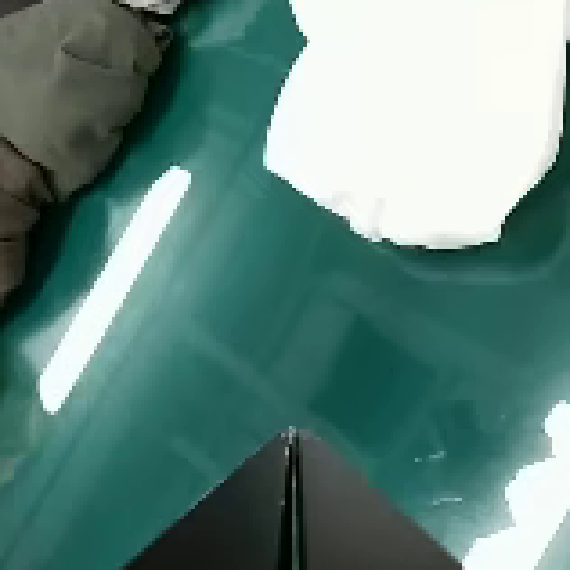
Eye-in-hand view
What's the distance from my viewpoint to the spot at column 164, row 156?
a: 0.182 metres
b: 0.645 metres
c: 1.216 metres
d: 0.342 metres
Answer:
b
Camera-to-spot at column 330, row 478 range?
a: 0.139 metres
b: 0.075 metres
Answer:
a
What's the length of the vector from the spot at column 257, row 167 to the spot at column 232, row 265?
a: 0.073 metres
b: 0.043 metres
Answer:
a
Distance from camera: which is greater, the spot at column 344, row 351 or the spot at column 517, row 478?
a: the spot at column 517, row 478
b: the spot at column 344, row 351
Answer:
b
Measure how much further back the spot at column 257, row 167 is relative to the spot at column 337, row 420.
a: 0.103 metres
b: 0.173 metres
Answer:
a
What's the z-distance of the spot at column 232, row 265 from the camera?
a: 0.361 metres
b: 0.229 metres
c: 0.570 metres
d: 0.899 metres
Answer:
c
